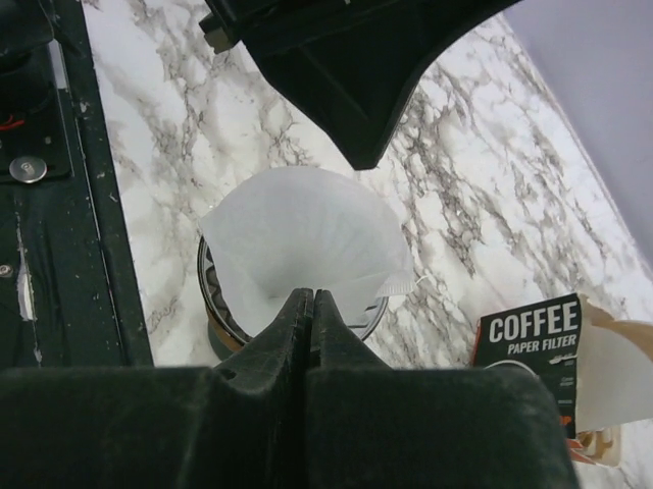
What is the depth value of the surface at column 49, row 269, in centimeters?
36.2

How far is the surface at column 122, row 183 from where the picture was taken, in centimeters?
41.1

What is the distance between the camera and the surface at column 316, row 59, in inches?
5.8

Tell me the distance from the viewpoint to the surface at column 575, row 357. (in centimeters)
34.4

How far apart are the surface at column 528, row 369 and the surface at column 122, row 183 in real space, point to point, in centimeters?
44.8

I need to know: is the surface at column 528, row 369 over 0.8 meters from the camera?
No

